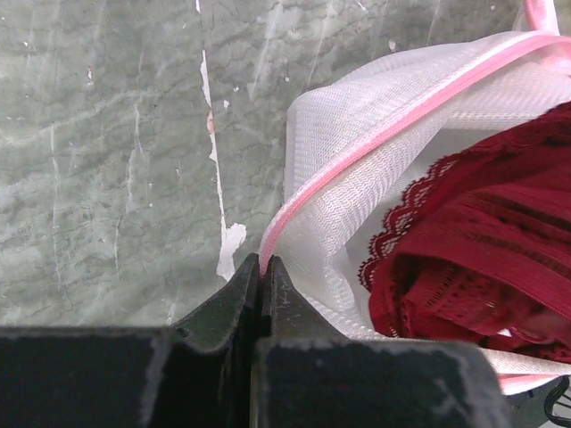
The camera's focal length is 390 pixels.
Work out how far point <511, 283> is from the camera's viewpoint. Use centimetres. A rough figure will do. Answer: ~11 cm
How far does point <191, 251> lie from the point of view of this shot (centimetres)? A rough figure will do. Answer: ~19 cm
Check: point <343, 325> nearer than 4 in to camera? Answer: Nope
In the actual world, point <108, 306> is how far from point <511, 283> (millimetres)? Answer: ~158 mm
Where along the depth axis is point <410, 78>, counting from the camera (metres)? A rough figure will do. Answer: ~0.15 m
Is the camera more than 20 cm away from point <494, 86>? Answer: Nope
